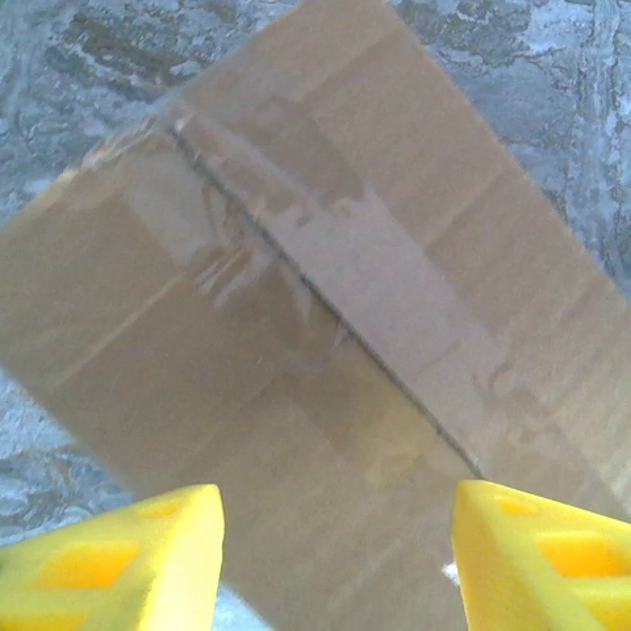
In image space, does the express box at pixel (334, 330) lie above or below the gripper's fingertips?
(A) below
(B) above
B
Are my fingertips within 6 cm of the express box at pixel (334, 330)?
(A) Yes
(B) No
A
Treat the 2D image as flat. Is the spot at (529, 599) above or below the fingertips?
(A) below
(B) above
A
